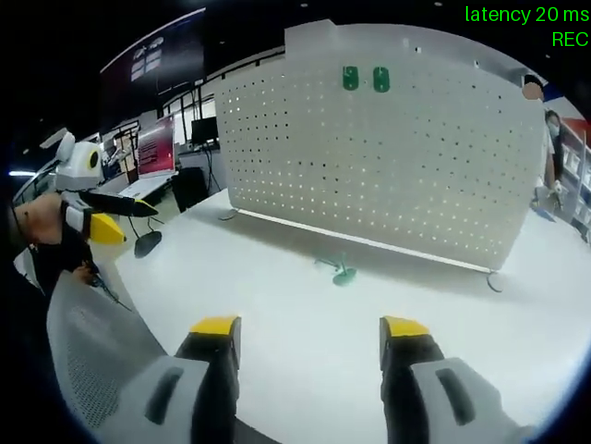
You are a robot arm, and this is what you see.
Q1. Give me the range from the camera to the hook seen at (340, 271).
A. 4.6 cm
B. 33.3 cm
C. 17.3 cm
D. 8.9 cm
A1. B. 33.3 cm

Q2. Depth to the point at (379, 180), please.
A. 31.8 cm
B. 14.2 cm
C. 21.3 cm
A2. A. 31.8 cm

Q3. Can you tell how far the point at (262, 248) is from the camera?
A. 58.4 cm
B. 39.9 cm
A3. B. 39.9 cm

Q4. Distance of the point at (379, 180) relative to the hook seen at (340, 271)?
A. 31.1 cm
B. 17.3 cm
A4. B. 17.3 cm

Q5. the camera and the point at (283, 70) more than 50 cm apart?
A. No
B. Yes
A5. A. No

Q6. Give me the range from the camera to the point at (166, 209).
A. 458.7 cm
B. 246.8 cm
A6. B. 246.8 cm

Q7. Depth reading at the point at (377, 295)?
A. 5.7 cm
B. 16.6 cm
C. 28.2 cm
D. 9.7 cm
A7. C. 28.2 cm

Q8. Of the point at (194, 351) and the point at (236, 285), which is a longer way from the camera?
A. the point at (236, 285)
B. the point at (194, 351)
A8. A. the point at (236, 285)

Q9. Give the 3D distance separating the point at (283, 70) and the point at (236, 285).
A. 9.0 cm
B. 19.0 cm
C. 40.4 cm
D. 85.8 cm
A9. C. 40.4 cm

